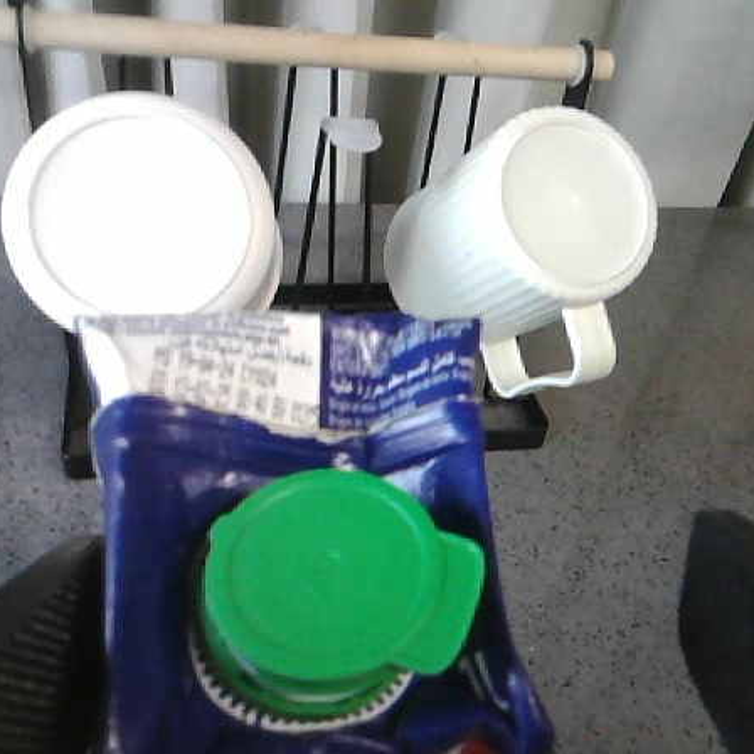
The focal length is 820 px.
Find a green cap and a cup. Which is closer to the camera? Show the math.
Green cap: at (337, 589), depth ≈ 10.4 cm
Cup: at (534, 231), depth ≈ 29.7 cm
Comparison: 10.4 < 29.7
Closer to the camera: green cap
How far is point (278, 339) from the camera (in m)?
0.135
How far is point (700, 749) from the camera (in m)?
0.304
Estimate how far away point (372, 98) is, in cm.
54.7
